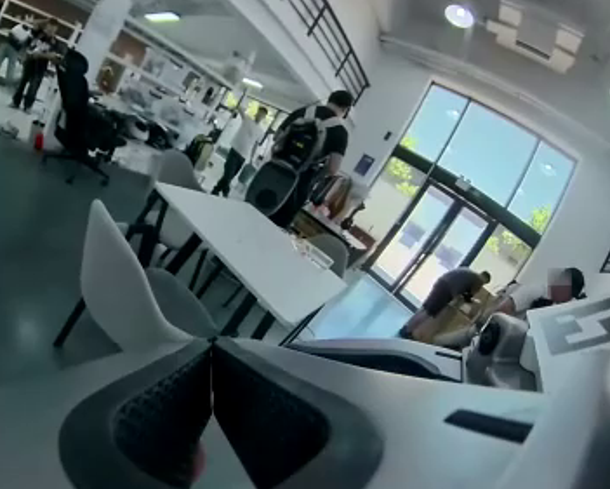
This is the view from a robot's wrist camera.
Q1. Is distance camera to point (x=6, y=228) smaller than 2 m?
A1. Yep

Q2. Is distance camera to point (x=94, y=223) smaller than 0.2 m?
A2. Nope

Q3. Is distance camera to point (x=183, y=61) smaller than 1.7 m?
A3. Nope

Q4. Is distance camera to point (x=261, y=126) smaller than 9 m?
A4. Yep

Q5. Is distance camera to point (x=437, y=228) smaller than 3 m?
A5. Nope

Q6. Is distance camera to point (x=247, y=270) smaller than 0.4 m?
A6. Nope

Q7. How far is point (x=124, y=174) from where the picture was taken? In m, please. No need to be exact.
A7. 2.3 m or so.

